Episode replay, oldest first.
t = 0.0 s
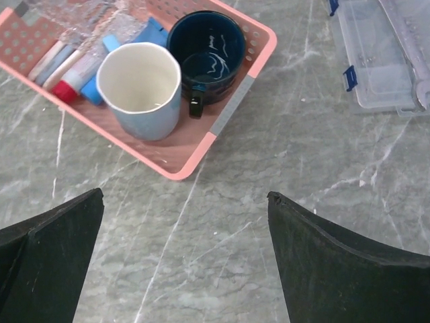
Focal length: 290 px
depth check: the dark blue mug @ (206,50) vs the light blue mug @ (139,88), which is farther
The dark blue mug is more distant.

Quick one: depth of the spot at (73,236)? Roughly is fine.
Maybe 0.11 m.

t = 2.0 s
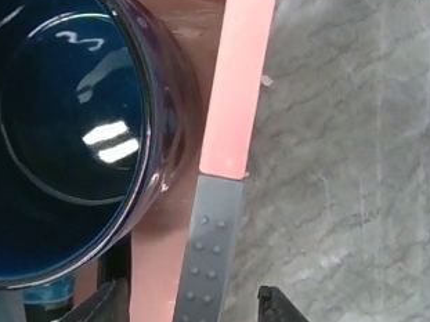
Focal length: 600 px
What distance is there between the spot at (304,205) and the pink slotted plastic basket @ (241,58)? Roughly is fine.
Straight line: 0.10 m.

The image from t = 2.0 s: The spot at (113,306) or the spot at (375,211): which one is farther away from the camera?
That would be the spot at (375,211).

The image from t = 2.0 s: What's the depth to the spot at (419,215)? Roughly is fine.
That's 0.22 m.

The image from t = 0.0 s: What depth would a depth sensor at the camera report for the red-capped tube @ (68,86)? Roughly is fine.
Close to 0.36 m.

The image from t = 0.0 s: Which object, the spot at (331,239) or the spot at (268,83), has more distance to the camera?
The more distant is the spot at (268,83).

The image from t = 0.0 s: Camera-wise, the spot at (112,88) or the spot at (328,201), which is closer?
The spot at (112,88), I think.

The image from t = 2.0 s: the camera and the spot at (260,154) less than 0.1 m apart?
nope

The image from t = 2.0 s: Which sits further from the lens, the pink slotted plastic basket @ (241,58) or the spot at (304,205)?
The spot at (304,205) is further away.

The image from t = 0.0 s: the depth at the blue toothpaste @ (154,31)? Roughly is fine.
Roughly 0.41 m from the viewpoint.

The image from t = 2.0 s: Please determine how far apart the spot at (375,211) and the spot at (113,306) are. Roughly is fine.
About 0.12 m, straight-line.

